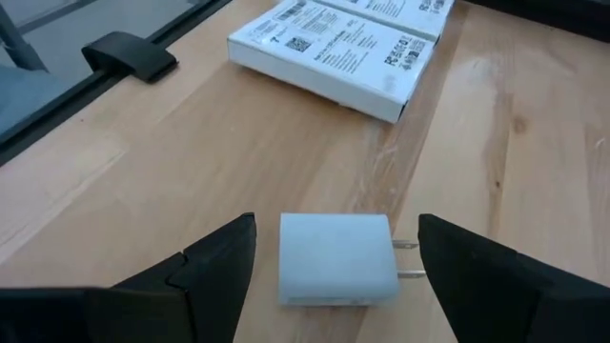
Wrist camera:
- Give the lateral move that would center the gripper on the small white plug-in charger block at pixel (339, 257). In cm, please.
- 0.2 cm right
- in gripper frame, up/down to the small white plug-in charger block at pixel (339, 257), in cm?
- 1.4 cm down
